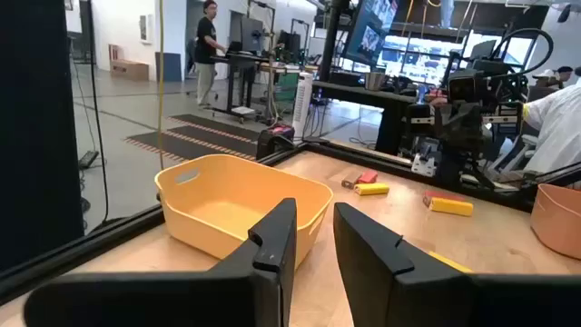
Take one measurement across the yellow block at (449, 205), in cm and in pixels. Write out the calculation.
Physical span ≈ 7.9 cm
Opposite edges: (431, 203), (472, 209)
Span in pixels = √((472 − 431)² + (209 − 203)²) = 41 px
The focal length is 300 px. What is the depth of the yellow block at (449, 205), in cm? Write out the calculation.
Distance = focal length × physical span ÷ span in pixels = 300 × 7.9 ÷ 41 = 57.8 cm
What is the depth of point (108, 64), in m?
5.674
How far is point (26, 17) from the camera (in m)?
1.047
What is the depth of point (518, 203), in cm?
63.0
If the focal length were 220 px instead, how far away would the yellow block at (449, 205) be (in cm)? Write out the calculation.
Distance = focal length × physical span ÷ span in pixels = 220 × 7.9 ÷ 41 = 42.4 cm
